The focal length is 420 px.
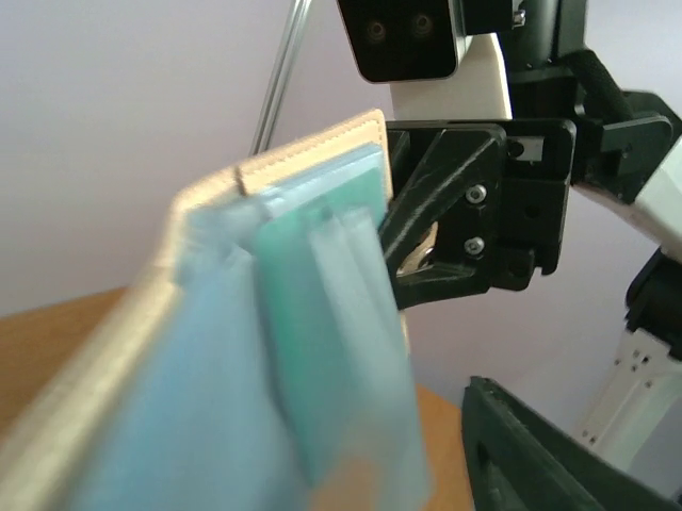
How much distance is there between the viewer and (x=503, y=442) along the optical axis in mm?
72

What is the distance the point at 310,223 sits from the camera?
10.5 cm

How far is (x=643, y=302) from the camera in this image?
408 millimetres

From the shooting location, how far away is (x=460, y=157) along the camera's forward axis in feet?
0.475

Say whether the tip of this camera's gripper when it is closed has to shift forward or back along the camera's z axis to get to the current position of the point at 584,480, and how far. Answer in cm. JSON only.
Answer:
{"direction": "back", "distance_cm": 4.0}

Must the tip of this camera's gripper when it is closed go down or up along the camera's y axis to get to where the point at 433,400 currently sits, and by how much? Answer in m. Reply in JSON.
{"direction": "down", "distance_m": 0.244}

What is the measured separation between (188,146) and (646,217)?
0.725 metres

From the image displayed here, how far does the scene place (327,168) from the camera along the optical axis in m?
0.112

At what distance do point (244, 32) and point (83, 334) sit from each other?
60.0cm

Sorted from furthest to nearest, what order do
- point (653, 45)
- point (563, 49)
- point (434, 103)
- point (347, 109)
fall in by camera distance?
point (347, 109) → point (653, 45) → point (563, 49) → point (434, 103)

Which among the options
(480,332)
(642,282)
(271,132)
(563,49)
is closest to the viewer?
(563,49)

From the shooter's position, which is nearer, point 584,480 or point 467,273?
point 584,480

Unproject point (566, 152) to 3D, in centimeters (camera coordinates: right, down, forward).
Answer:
(8.6, -3.8, 15.6)

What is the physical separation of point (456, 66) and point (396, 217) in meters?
0.069

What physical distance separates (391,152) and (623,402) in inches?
16.28

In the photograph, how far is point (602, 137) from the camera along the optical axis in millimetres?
220

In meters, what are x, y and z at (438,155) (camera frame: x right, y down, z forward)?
(0.036, -0.034, 0.148)

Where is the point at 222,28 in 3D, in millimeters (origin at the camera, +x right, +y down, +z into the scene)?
(-205, -399, 735)

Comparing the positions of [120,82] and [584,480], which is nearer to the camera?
[584,480]

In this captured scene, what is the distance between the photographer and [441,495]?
57.6 centimetres

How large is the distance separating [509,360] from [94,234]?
77.8 cm

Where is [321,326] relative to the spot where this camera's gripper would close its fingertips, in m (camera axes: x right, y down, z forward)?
(-0.005, -0.015, 0.011)

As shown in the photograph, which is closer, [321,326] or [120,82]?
[321,326]

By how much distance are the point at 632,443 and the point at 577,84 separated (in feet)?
1.238

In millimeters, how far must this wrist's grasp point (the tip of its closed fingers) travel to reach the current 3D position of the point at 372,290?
32

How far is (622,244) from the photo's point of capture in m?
0.680

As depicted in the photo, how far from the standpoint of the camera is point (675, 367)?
38.5 centimetres
